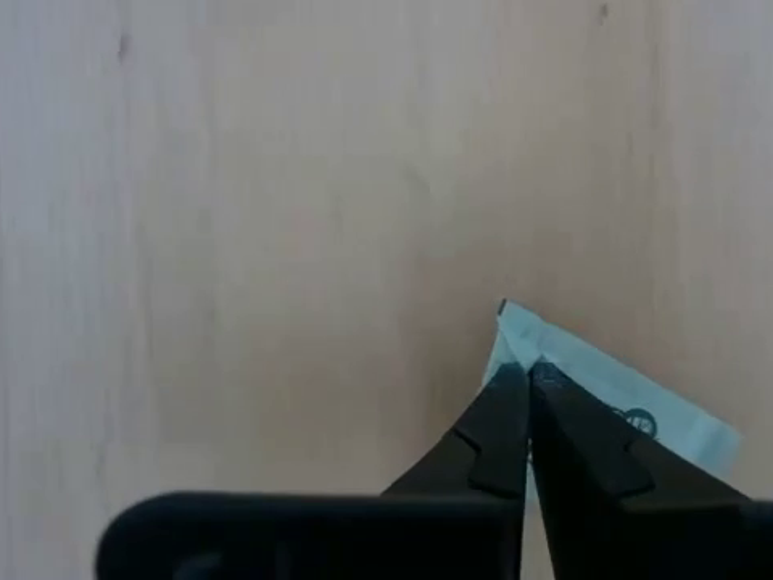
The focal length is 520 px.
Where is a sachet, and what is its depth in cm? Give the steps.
Location: (667, 422)
Endpoints: (495, 342), (738, 437)
Span in the image = √((738 - 495)² + (437 - 342)²) = 261 px
Physical span ≈ 5.6 cm
Depth = focal length × physical span / span in the image = 520 × 5.6 / 261 = 11.2 cm
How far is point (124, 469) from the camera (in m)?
0.114
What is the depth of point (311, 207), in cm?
11.1
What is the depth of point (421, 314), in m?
0.111
